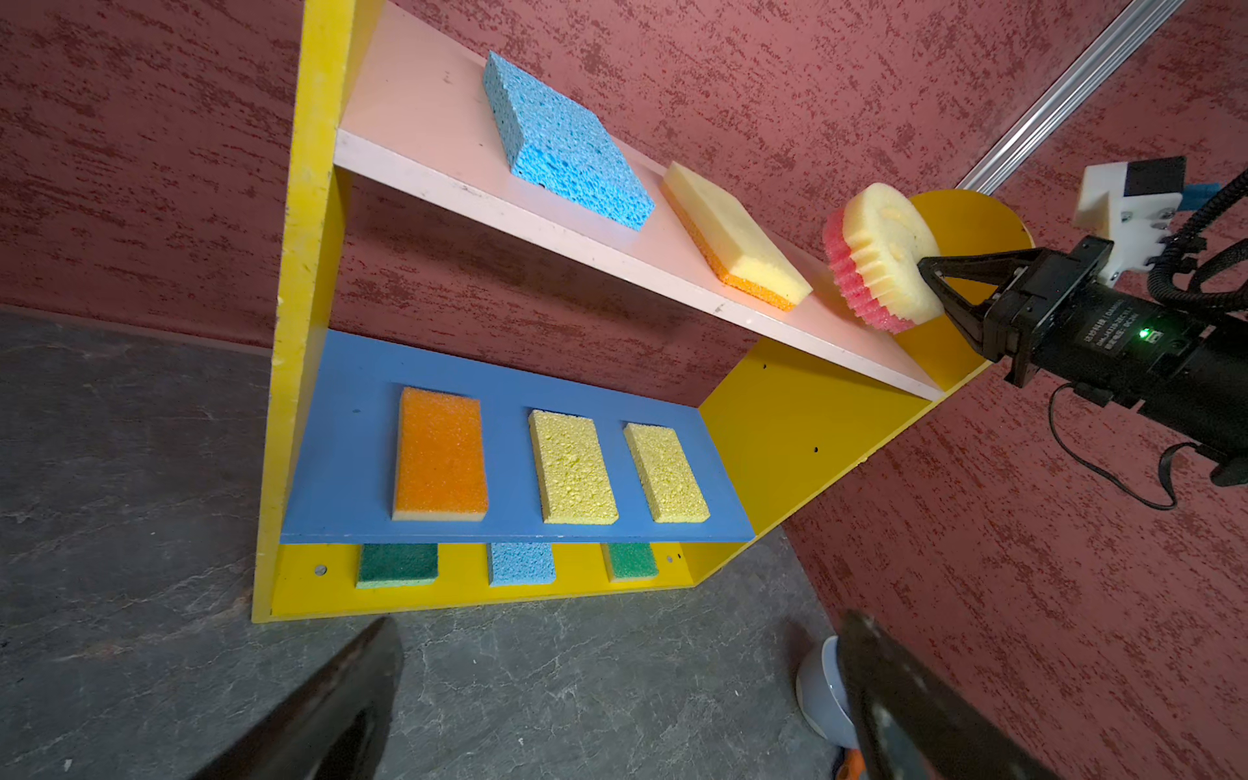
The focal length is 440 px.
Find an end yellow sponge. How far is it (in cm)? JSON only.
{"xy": [578, 499], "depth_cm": 42.7}
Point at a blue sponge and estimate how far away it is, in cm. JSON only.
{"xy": [522, 561], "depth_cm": 50.1}
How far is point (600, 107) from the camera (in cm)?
46.5
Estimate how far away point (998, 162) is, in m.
0.677
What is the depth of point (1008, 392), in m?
0.649
